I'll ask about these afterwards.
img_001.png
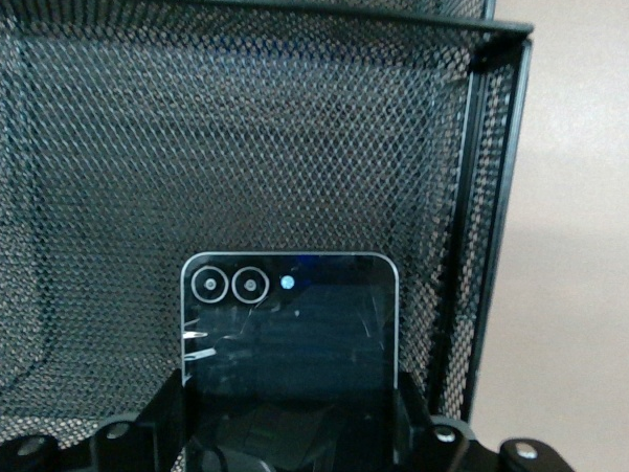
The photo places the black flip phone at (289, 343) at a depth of 136 millimeters.
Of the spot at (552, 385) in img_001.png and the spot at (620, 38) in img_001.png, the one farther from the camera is the spot at (552, 385) in img_001.png.
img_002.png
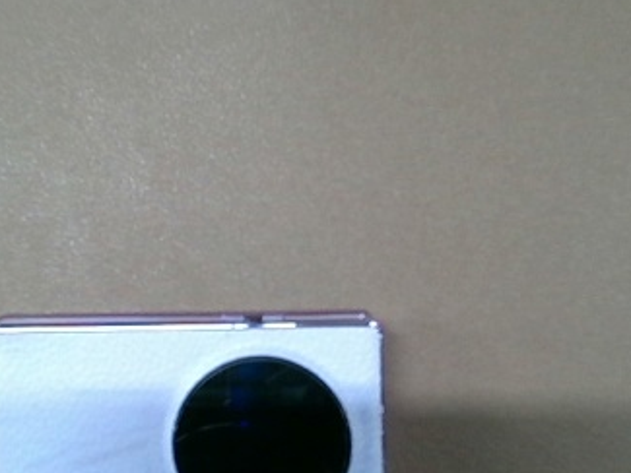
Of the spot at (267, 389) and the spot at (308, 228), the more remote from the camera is the spot at (308, 228).
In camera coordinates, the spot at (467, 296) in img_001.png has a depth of 139 millimeters.
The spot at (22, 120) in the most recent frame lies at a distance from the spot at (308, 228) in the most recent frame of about 64 millimeters.
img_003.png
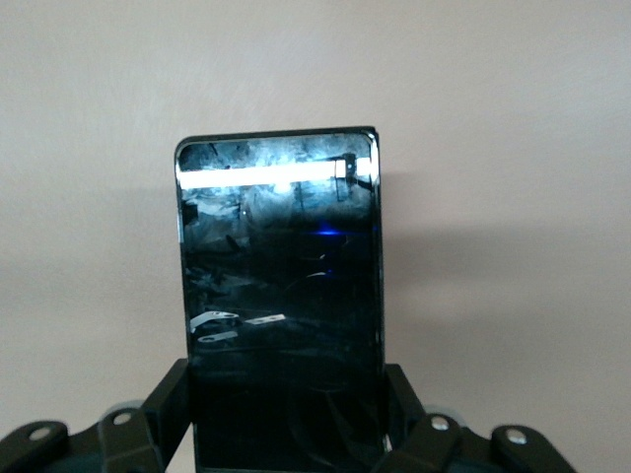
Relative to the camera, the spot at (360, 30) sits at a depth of 208 millimeters.
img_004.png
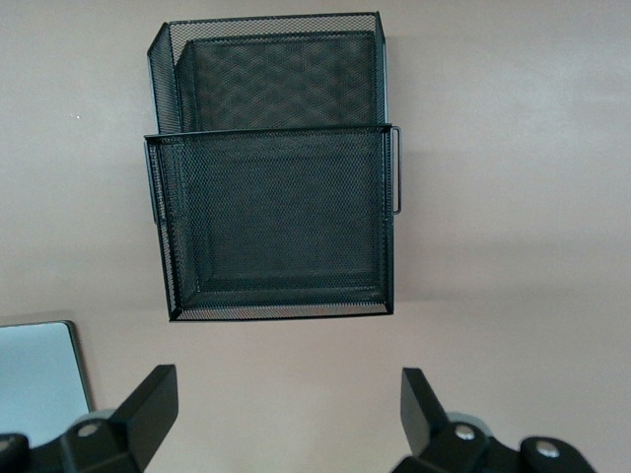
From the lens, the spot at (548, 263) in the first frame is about 274 millimeters away.
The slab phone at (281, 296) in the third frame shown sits 138 millimeters from the camera.
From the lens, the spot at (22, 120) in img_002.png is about 156 millimeters away.
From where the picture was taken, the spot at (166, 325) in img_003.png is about 232 millimeters away.
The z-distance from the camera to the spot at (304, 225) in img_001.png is 264 millimeters.
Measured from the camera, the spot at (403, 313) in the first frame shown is 220 millimeters away.
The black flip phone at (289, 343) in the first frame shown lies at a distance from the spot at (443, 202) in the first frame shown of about 77 millimeters.
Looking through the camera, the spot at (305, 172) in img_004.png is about 527 millimeters away.
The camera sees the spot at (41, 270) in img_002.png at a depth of 152 millimeters.
